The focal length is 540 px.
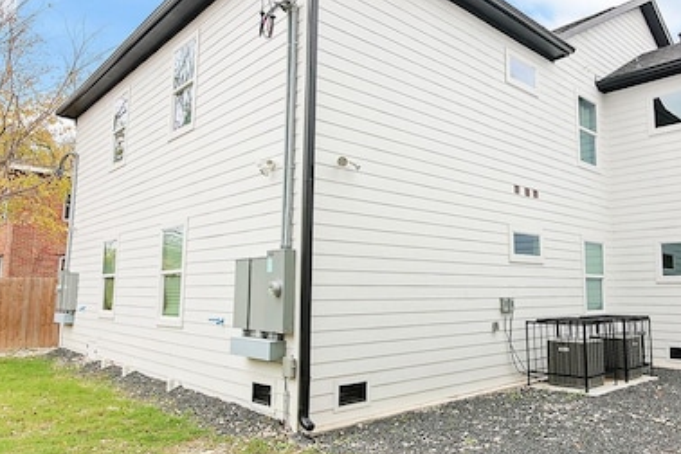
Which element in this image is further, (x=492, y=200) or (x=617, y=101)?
(x=617, y=101)

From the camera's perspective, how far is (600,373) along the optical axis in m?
6.81

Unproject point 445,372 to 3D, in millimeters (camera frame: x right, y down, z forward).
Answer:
(1250, 1683, 6197)

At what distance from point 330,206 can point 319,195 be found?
16cm

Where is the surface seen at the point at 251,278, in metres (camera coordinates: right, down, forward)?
(-0.86, 0.51, 5.62)

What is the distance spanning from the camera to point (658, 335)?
840 centimetres

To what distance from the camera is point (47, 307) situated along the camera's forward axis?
13.0m

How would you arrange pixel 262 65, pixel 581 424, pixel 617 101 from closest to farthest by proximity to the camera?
pixel 581 424
pixel 262 65
pixel 617 101

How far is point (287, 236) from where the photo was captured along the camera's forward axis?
5277mm

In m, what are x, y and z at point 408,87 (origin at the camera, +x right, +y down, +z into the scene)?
(0.82, -1.64, 6.27)

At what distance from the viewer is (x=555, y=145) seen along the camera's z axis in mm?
8381

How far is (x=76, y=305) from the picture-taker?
38.1 ft

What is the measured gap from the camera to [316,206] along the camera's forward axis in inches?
207

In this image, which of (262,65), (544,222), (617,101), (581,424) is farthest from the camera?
(617,101)

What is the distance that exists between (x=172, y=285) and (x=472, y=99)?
4.82 m

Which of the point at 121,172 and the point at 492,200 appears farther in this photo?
the point at 121,172

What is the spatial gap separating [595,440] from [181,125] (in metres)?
6.67

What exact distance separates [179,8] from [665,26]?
9905 mm

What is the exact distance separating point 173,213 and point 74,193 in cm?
580

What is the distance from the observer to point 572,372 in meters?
6.77

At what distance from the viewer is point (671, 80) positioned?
28.6 ft

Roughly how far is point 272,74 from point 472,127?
2706 millimetres

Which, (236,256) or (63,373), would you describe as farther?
(63,373)
